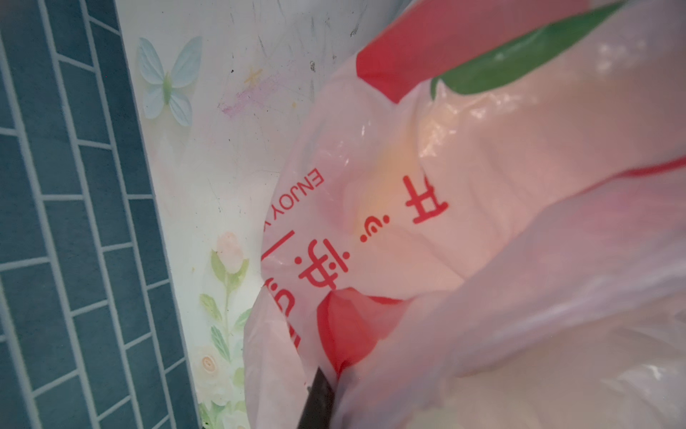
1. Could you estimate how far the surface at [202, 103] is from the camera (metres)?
Approximately 0.278 metres.
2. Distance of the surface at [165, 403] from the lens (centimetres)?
Approximately 38.6 centimetres.
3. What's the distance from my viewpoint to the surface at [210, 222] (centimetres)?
Approximately 30.0 centimetres.
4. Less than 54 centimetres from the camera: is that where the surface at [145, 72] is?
Yes.
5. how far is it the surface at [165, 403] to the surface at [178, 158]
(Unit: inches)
Approximately 14.3 inches.
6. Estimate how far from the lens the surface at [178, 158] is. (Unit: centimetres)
Approximately 30.5 centimetres.
